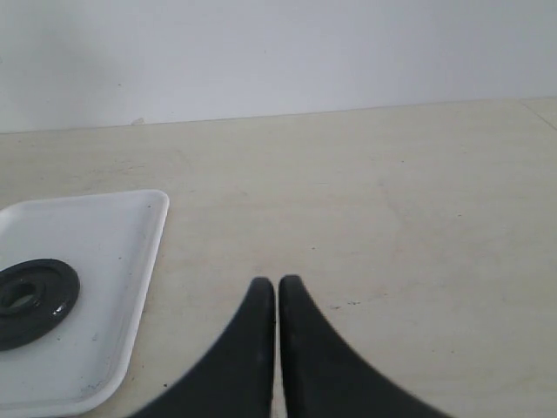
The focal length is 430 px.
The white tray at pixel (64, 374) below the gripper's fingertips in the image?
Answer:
Yes.
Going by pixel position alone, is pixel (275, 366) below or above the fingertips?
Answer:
In the picture, pixel (275, 366) is below the fingertips.
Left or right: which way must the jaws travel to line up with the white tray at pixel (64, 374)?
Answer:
Left.
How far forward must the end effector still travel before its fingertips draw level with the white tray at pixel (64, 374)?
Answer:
That'd be 14.6cm.
